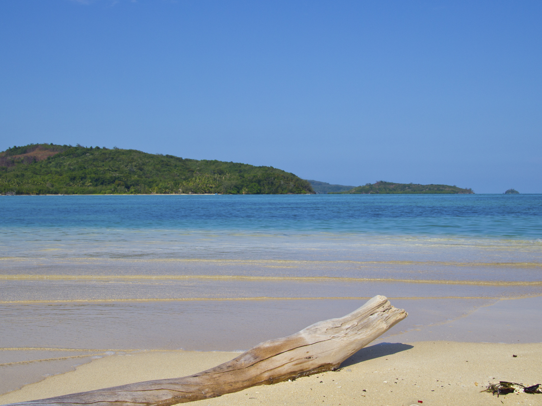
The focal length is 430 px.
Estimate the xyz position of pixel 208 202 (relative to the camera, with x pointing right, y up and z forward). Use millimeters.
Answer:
(-10591, 138, 72484)

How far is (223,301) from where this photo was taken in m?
6.68

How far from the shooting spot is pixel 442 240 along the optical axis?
16.2 metres

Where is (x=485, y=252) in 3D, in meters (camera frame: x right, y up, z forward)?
(6.10, -1.42, 12.69)

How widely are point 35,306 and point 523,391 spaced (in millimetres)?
6033

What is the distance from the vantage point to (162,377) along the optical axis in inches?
148

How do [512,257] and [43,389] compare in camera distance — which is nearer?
[43,389]

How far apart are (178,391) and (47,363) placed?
1688 mm

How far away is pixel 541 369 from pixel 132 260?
30.3ft

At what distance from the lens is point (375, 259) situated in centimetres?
1158

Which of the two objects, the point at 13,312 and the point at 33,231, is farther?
the point at 33,231

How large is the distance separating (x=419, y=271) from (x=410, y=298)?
9.14 feet

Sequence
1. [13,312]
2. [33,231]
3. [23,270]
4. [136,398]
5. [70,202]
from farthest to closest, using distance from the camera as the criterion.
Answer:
1. [70,202]
2. [33,231]
3. [23,270]
4. [13,312]
5. [136,398]

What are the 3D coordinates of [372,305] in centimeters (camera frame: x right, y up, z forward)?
(98, -99, 428)

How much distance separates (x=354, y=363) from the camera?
4.19 meters

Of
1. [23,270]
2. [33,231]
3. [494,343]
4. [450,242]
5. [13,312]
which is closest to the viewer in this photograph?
[494,343]

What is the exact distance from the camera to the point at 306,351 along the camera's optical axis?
3.74 metres

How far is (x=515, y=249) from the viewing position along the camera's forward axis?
13.5 m

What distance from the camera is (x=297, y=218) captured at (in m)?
31.6

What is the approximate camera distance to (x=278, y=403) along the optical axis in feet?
10.6

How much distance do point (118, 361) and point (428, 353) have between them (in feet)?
10.0

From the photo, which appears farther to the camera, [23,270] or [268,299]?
[23,270]

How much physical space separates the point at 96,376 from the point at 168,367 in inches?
24.6
